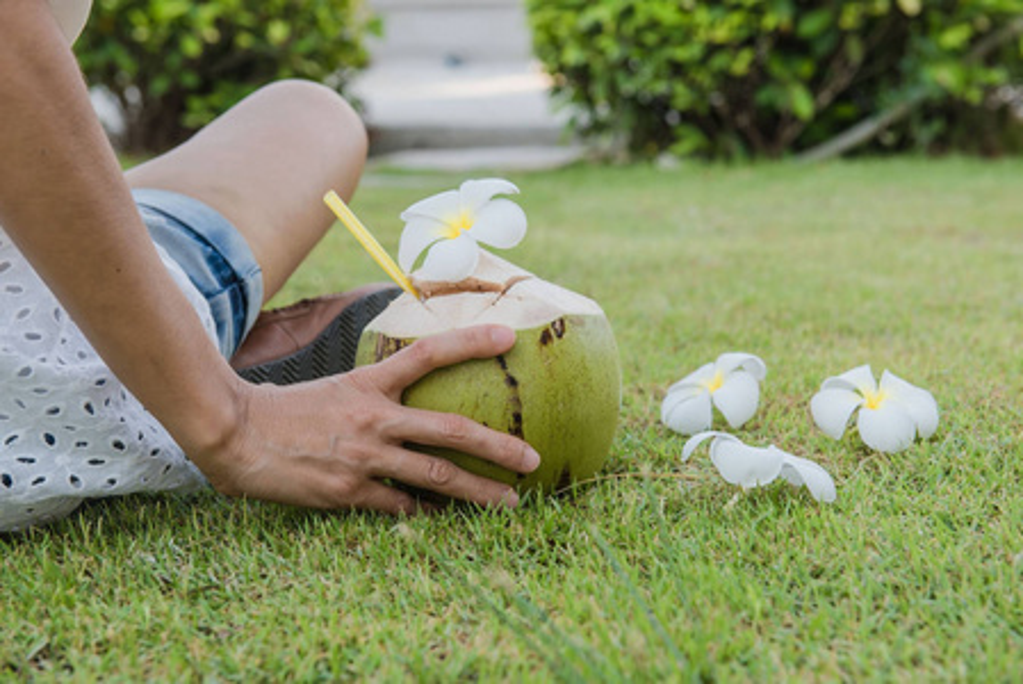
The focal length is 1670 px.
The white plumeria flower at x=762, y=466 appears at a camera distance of 90.1 cm.
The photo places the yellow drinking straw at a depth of 93.7 cm.
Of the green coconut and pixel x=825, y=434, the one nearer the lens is the green coconut.
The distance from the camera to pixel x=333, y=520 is 88.2 cm.
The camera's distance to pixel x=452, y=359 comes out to 86.2 cm.
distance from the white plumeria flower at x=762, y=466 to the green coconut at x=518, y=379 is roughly 14.2 cm
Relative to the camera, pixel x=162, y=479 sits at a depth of 90.5 cm.
